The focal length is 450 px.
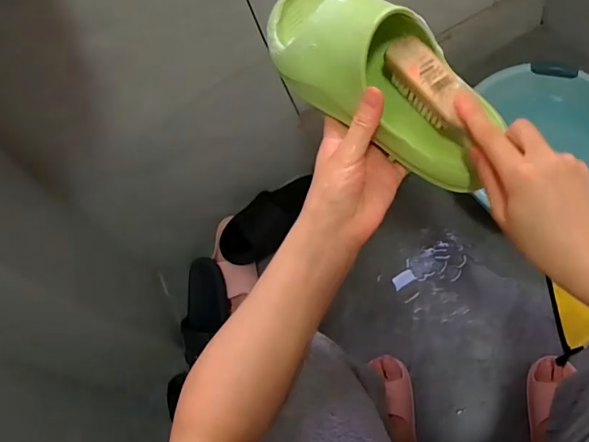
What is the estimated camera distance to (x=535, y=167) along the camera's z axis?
269mm

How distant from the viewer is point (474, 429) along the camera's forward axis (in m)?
0.682

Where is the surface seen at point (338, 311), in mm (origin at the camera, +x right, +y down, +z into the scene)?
(78, 175, 862)

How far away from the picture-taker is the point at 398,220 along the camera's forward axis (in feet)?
3.155

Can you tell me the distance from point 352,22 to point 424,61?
0.070 m

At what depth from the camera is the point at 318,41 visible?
0.346 metres

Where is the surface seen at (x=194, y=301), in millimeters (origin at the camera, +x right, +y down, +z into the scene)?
(-206, 162, 891)

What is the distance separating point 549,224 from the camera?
266 millimetres

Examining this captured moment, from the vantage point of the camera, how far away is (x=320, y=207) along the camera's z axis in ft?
1.124

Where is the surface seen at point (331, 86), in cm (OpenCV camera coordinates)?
(2.8, -10.9, 35.7)

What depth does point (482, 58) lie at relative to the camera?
39.95 inches

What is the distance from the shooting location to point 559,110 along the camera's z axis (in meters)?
0.770

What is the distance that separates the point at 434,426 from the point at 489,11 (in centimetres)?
90.2

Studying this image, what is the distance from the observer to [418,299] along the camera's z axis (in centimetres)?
82.6
